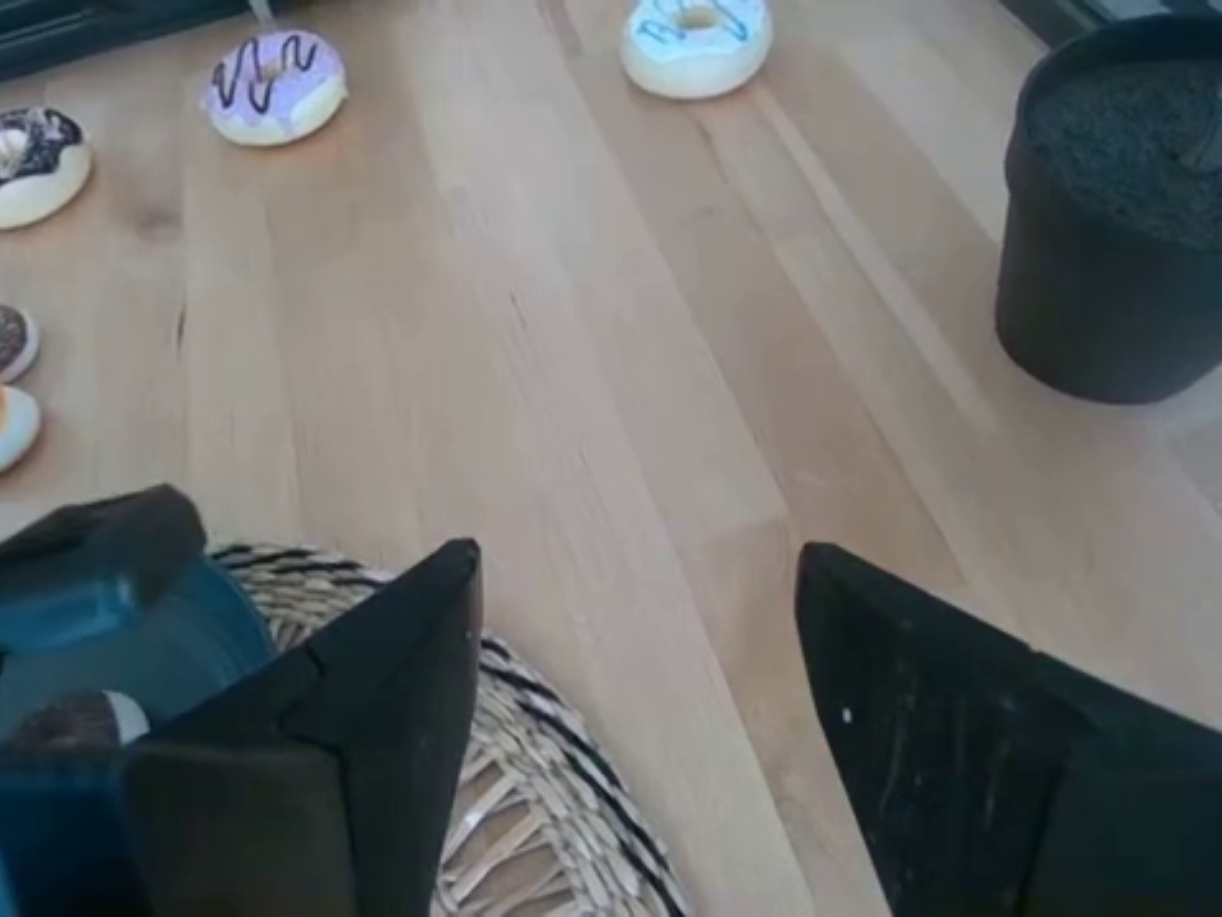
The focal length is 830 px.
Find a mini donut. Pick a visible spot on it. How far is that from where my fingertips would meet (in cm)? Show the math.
Where the fingertips would meet: pixel (649, 600), depth ≈ 10.9 cm
Mini donut: pixel (698, 42), depth ≈ 44.4 cm
Ahead = object depth - fingertip depth = 44.4 - 10.9 = 33.5 cm
Right of the fingertips ≈ 6.0 cm
Down from the fingertips ≈ -24.5 cm
Straight-line distance = √(ahead² + right² + down²) = √(33.5² + 6.0² + (-24.5)²) = 41.9 cm
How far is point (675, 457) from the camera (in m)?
0.339
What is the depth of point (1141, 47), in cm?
29.5
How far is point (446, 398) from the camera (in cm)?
37.1
